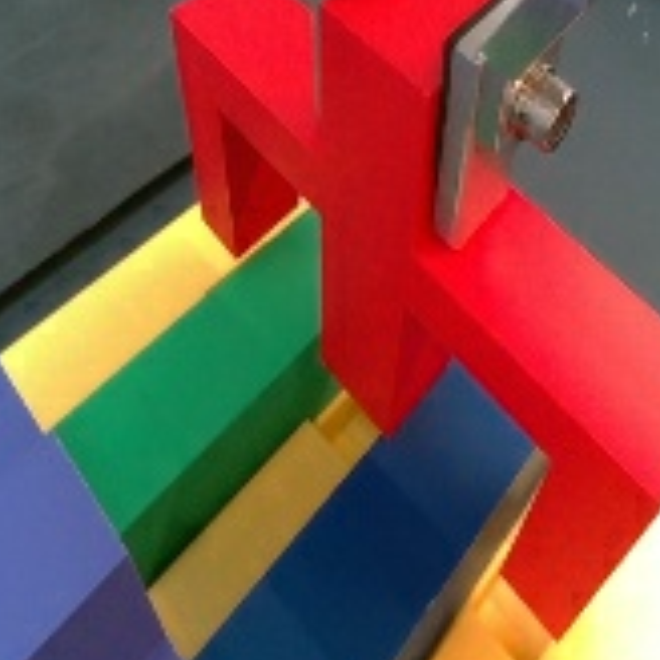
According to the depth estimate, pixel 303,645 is 16.4 cm from the camera.
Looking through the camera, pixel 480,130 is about 11.1 cm away.
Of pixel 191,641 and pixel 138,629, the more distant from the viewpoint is pixel 191,641.
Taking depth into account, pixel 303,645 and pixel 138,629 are 4.3 cm apart.
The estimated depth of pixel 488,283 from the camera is 13.5 cm.
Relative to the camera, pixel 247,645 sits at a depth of 16.4 cm.
